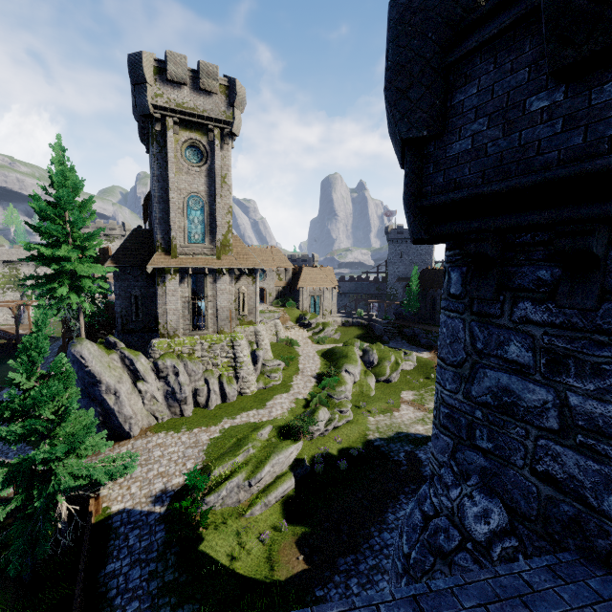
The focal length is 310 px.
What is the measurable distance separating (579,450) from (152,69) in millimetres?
28771

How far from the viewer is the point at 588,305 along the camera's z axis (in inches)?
119

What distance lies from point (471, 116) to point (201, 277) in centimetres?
5349

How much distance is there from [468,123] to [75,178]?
2304 centimetres

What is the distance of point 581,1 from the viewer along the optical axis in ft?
7.95

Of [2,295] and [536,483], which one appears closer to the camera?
[536,483]

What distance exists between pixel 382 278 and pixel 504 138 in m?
73.4

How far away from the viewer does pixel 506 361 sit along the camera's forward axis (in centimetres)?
394

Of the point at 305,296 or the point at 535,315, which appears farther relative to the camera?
the point at 305,296

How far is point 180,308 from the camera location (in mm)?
24391

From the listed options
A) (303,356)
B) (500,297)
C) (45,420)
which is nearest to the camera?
(500,297)

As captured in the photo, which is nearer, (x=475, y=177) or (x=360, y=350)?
(x=475, y=177)

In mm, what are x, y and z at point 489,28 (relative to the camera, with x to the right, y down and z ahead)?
(2044, -3101, 3416)

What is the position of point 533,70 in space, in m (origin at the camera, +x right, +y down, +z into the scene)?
(2.30, -2.39, 3.11)

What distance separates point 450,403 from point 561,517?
1.67 m

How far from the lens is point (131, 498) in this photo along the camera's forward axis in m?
15.7

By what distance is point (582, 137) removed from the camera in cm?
278

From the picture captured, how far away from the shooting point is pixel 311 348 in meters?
38.8

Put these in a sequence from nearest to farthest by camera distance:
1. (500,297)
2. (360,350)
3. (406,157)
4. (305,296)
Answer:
(500,297), (406,157), (360,350), (305,296)

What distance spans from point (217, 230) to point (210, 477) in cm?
1743

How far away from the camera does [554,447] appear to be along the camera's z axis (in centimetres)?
351

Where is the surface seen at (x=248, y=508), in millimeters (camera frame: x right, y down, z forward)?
(-3001, 10492, 15875)

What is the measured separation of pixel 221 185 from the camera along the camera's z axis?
24875 millimetres
